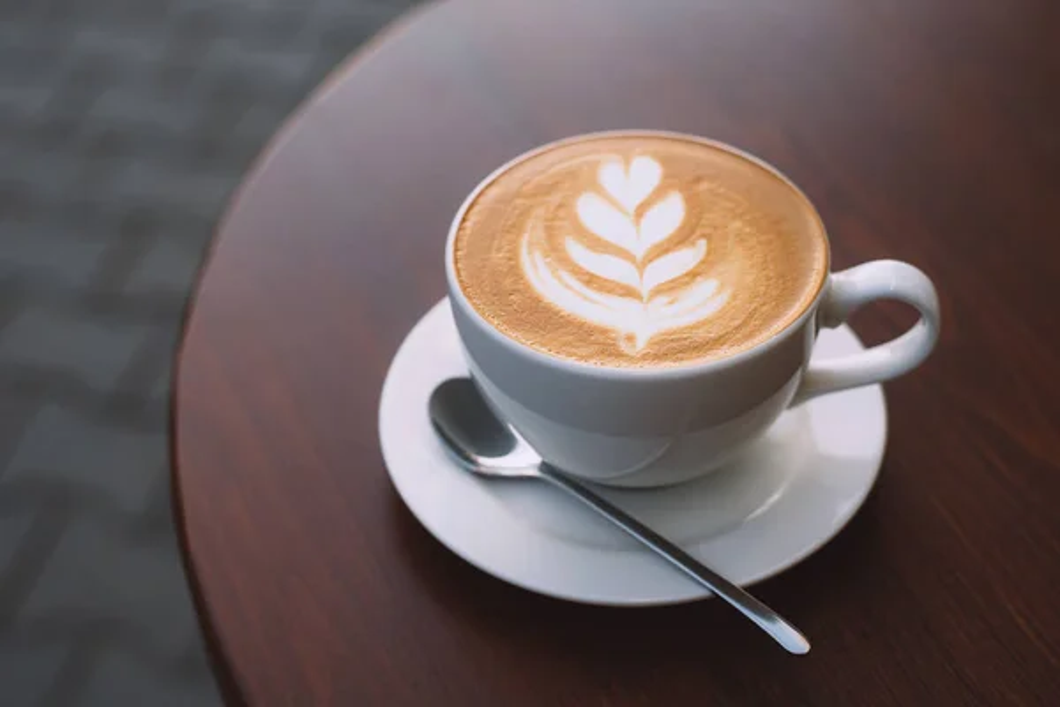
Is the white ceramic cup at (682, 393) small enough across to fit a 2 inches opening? No.
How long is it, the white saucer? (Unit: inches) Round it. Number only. 5
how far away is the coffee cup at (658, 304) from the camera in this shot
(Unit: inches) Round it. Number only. 19
